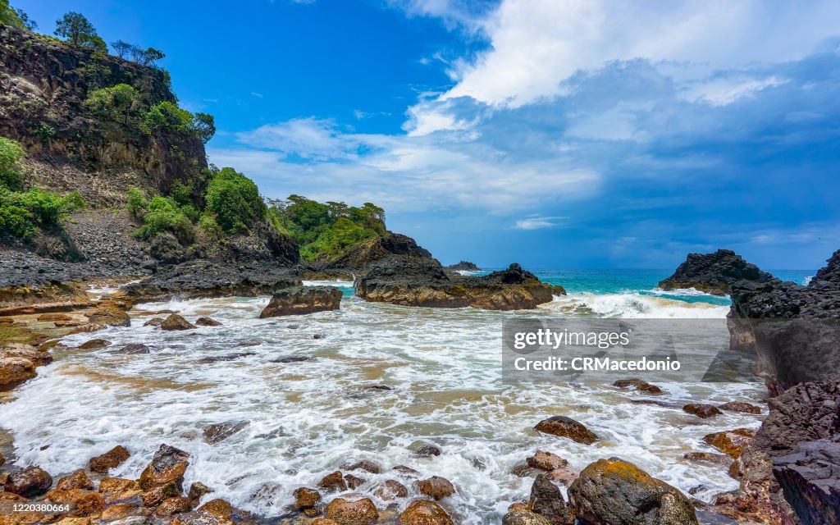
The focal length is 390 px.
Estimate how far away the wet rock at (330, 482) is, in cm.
395.1
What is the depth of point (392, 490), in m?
3.832
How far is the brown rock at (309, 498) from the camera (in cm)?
368.0
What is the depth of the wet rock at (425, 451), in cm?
465.2
